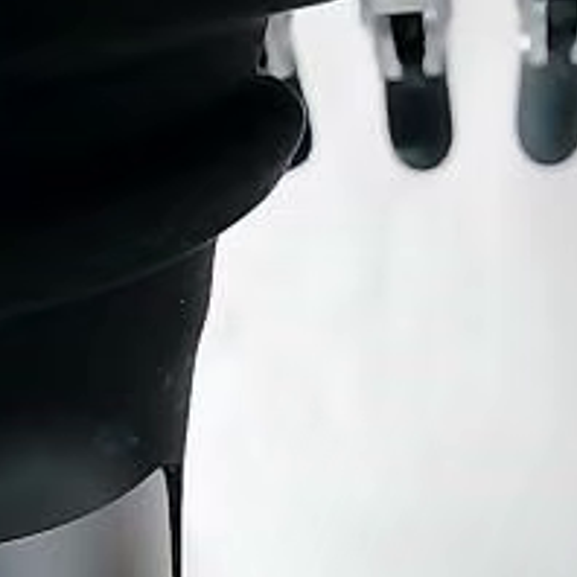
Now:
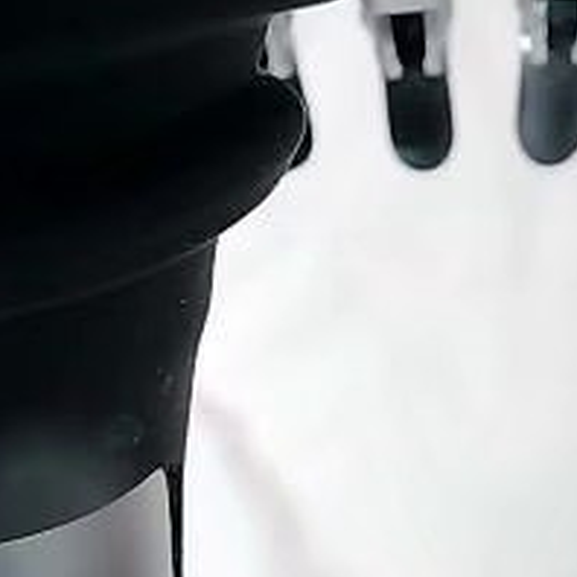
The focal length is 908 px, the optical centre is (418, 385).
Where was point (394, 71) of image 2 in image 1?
on the gripper
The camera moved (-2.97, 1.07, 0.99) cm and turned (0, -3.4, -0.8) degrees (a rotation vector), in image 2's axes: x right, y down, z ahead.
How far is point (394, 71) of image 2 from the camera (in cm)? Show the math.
Match in image 1: it moves with the camera, so can't triangulate
Estimated depth ≈ 15.7 cm
